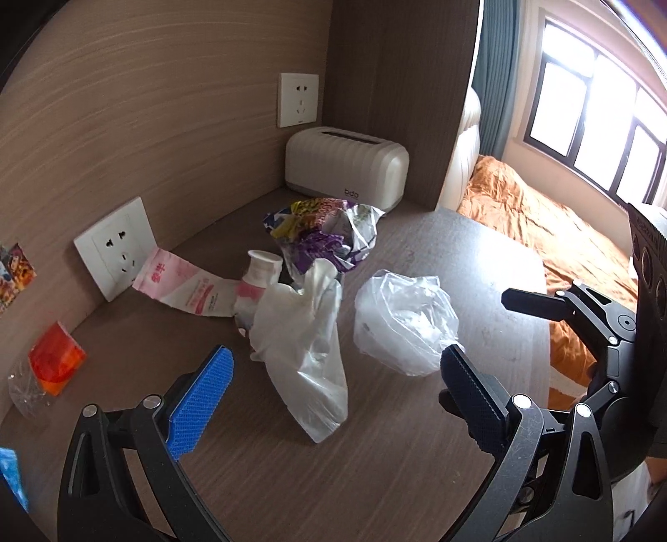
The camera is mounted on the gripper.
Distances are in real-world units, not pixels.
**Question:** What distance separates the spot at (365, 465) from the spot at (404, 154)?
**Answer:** ~354 mm

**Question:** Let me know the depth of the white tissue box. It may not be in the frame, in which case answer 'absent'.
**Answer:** ~305 mm

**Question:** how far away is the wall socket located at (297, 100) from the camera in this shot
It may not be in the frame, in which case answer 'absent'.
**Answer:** ~307 mm

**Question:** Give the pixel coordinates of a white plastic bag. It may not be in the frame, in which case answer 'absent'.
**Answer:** (304, 355)

